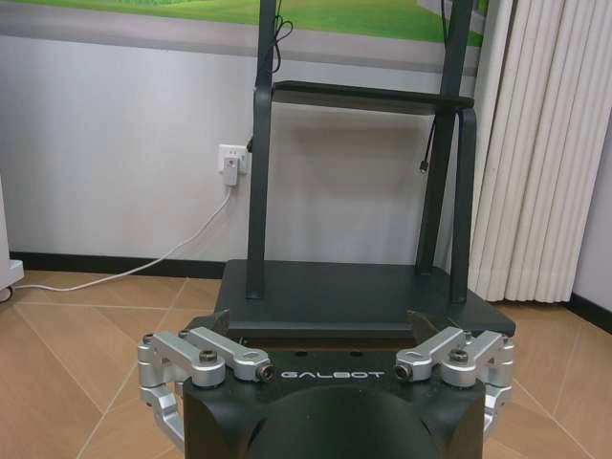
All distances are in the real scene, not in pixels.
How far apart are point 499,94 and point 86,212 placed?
1283mm

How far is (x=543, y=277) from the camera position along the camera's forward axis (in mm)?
1156

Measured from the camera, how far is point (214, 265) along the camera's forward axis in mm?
1235

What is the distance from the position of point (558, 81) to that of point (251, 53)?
87.0 cm

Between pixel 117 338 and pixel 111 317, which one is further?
pixel 111 317

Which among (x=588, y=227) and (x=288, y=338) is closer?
(x=288, y=338)

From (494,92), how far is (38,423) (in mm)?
1266

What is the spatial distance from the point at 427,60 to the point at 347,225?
1.848ft

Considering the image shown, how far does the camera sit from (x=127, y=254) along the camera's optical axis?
3.984 feet

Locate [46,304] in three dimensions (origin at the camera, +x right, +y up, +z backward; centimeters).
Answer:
(-67.8, -19.2, -98.8)

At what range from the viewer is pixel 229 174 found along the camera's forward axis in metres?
1.139

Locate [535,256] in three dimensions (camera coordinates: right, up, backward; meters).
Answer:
(0.719, -0.074, -1.142)

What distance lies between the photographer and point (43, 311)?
953 mm

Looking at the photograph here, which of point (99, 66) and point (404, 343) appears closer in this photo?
point (404, 343)

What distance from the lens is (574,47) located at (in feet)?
3.318

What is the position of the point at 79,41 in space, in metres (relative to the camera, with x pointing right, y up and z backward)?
(-0.631, 0.545, -1.057)

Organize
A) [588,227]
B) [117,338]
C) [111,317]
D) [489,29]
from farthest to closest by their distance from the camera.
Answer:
[588,227], [489,29], [111,317], [117,338]

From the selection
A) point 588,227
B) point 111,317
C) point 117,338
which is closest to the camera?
point 117,338

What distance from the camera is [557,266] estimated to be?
1.150 meters

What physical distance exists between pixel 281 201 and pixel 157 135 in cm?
42.8

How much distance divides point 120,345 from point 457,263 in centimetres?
83.6

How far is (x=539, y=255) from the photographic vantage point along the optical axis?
1.142m

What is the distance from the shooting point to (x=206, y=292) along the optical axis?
1.140m
